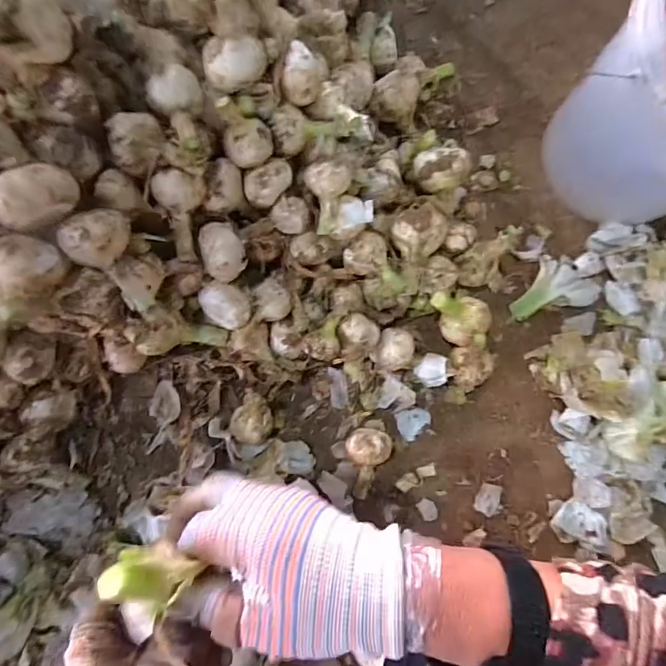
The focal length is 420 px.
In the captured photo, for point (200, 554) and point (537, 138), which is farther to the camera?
point (537, 138)

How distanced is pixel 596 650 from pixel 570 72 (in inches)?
28.25

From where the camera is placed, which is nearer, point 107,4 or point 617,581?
point 617,581

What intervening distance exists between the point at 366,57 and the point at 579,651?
663 mm

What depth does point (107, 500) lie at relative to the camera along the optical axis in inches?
19.13

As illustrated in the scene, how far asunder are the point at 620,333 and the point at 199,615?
1.971 feet

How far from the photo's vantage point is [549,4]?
2.128 ft

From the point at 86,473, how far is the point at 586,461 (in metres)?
0.610

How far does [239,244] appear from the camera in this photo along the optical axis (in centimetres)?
43.6

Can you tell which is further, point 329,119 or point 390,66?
point 390,66

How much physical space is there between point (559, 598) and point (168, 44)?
0.516 metres

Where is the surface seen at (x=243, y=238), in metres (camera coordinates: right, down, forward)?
(-0.095, -0.101, 0.448)

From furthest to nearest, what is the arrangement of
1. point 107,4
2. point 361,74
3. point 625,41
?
point 361,74 > point 625,41 > point 107,4

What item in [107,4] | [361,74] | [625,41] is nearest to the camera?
[107,4]

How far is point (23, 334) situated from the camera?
39.7 centimetres

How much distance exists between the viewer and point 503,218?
1.983ft

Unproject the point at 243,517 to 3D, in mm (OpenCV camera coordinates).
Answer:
(-50, 103, 233)

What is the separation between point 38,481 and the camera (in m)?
0.473

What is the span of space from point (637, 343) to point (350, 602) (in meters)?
0.540

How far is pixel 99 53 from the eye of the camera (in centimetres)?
38.3

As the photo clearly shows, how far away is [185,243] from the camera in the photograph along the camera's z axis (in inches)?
16.57

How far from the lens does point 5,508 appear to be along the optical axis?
0.460 meters

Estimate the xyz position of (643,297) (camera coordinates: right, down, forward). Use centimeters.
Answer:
(40.1, -4.5, 54.0)
